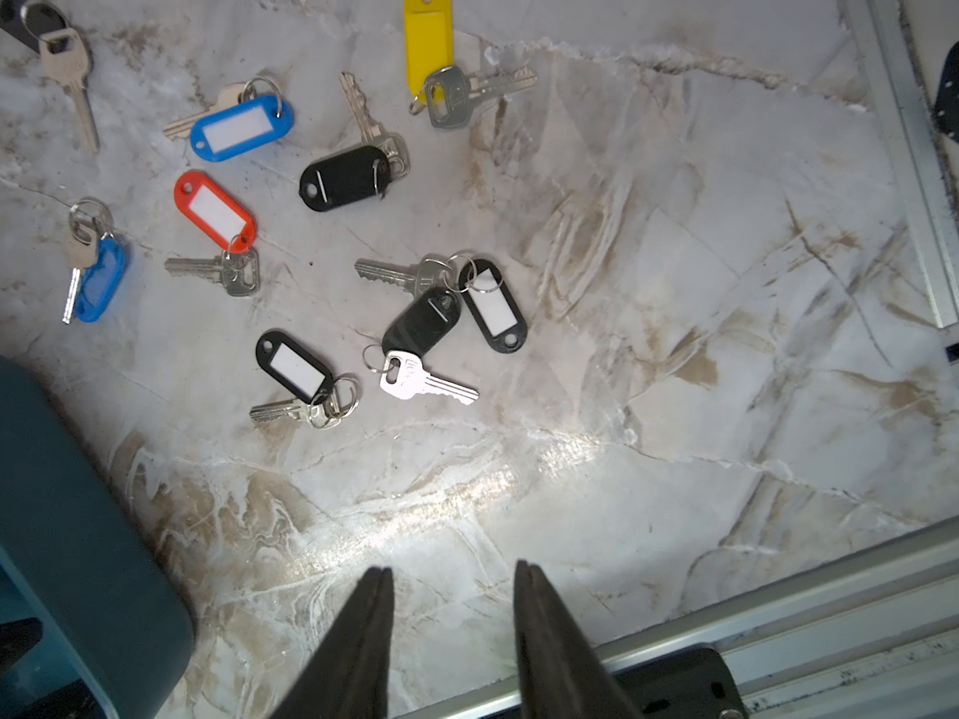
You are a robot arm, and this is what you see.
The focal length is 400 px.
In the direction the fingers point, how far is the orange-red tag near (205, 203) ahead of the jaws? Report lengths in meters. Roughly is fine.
about 0.16 meters
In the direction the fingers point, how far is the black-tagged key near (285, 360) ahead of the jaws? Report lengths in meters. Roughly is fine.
about 0.13 meters
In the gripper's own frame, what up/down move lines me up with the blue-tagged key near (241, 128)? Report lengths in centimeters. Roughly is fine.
up by 9 centimeters
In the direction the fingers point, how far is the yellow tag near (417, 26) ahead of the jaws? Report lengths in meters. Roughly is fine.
about 0.17 meters
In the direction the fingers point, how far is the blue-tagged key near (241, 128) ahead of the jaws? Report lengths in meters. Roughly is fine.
about 0.16 meters
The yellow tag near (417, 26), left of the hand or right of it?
left
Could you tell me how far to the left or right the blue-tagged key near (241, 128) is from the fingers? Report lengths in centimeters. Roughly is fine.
left by 10 centimeters
